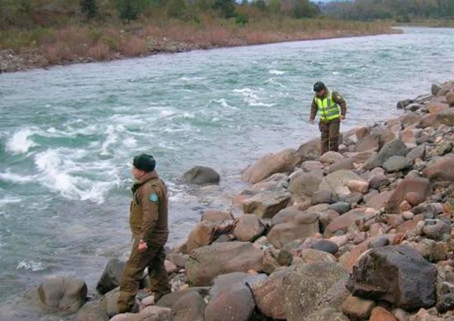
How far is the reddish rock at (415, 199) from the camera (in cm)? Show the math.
Edge pixels: (404, 198), (423, 198)
Real span: about 23.7 cm
Span in the image = 423 - 404 = 19 px
Focal length: about 610 px
Distance = focal length * real span / span in the image = 610 * 23.7 / 19 = 760.9 cm
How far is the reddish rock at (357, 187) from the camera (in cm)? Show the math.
Edge pixels: (346, 184), (369, 187)
Real span: about 36.3 cm
Span in the image = sqrt((369 - 346)^2 + (187 - 184)^2) = 23 px
Distance = focal length * real span / span in the image = 610 * 36.3 / 23 = 962.7 cm
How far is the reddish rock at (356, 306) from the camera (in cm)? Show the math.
Edge pixels: (341, 305), (375, 305)
Real span: about 28.2 cm
Span in the image = 375 - 341 = 34 px
Distance = focal length * real span / span in the image = 610 * 28.2 / 34 = 505.9 cm
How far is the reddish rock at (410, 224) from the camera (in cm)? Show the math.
Edge pixels: (397, 231), (423, 218)
Real span: about 33.7 cm
Span in the image = sqrt((423 - 397)^2 + (231 - 218)^2) = 29 px
Distance = focal length * real span / span in the image = 610 * 33.7 / 29 = 708.9 cm
